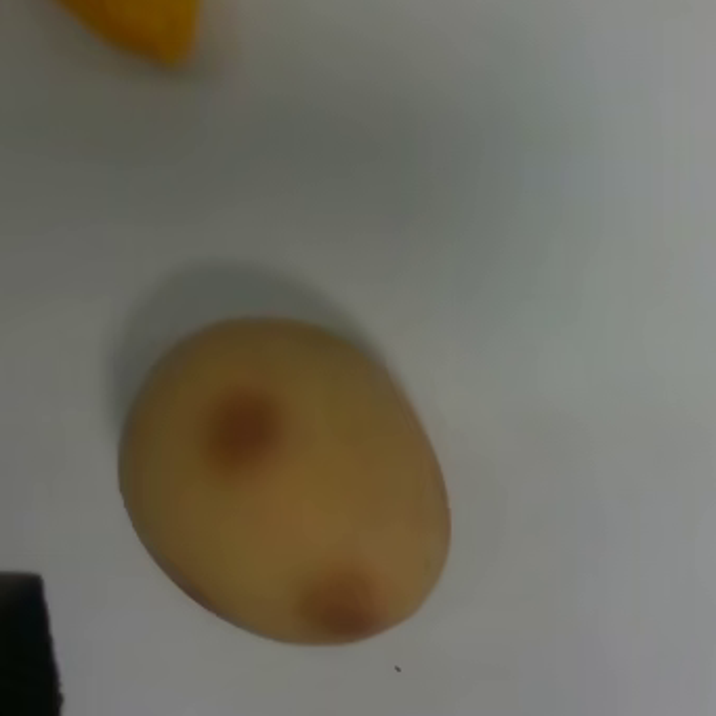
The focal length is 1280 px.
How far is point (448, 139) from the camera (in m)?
0.302
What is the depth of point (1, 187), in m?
0.303
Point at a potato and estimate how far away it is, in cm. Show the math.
Location: (278, 471)
Edges: (199, 335), (367, 637)
Size in the image = sqrt((367 - 199)**2 + (637 - 335)**2) = 346 px
Real size ~ 7.2 cm
Distance = focal length * real size / size in the image = 1280 * 7.2 / 346 = 26.6 cm
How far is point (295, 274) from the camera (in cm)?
30.4
